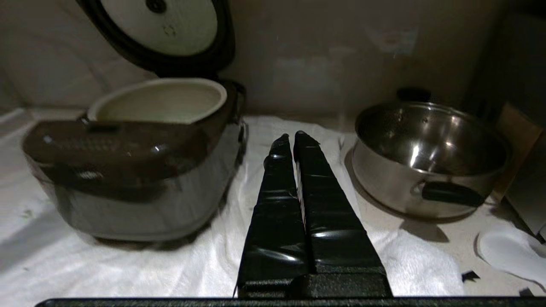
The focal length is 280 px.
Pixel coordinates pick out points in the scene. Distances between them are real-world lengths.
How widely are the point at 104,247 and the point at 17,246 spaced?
151 millimetres

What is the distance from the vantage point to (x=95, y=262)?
40.9 centimetres

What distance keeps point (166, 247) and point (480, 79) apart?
2.303 feet

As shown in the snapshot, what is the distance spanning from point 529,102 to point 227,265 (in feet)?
1.80

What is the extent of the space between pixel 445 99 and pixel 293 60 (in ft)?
1.23

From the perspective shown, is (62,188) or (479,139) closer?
(62,188)

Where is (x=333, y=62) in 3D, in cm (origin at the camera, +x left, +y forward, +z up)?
(-14.4, 64.9, 22.0)

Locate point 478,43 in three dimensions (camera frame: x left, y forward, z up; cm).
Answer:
(-43.6, 57.6, 23.8)

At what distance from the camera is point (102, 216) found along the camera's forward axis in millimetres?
366

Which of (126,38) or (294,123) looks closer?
(126,38)

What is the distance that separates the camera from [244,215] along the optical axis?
46.7cm

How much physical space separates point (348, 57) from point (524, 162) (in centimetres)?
38.6

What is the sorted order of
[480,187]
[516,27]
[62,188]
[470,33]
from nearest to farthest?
[62,188]
[480,187]
[516,27]
[470,33]

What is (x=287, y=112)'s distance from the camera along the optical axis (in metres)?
0.73

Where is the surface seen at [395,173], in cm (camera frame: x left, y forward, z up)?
(-19.3, 43.4, -2.8)

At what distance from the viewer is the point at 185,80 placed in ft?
1.90

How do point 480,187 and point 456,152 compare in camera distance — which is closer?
point 480,187

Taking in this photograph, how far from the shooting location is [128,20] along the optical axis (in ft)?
1.64

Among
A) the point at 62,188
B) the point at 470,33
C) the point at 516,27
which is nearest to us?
the point at 62,188

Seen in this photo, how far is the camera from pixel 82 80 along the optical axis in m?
0.79

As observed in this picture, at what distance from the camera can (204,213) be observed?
40.4 centimetres

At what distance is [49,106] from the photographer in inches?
33.62

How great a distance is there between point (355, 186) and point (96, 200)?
42.5cm
